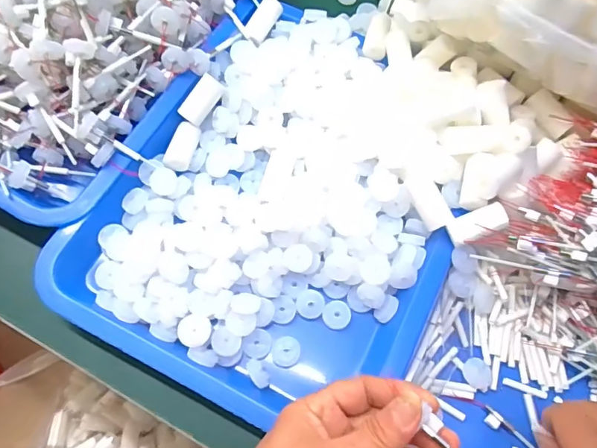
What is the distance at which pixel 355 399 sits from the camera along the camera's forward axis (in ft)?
0.88

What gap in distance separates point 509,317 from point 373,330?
0.10 m

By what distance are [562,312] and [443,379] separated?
0.324 ft

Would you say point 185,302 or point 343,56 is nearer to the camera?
point 185,302

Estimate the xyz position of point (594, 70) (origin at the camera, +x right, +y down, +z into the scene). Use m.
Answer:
(0.205, -0.106, 0.325)

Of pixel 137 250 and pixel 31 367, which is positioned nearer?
pixel 137 250

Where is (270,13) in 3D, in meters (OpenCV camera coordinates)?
(-0.025, -0.190, 0.429)

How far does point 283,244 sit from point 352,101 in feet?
0.44

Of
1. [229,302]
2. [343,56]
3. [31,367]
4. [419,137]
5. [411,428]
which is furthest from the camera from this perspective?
[31,367]

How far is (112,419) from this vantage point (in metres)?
0.61

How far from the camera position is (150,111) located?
1.258 ft

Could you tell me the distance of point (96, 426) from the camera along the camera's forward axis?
2.001 ft

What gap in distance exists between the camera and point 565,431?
26.9cm

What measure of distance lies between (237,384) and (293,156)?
17.6 centimetres

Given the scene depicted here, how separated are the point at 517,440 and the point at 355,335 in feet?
0.42

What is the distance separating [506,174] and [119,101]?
0.974ft

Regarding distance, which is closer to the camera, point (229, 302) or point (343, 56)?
point (229, 302)

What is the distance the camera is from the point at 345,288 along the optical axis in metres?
0.36

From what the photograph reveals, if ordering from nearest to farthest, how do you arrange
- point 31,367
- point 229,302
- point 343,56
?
point 229,302 → point 343,56 → point 31,367

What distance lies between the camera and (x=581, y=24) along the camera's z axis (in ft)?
1.00

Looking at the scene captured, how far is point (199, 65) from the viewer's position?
15.24 inches

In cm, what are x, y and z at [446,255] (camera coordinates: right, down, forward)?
(10.8, 2.3, 34.1)

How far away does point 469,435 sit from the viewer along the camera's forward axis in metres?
0.32
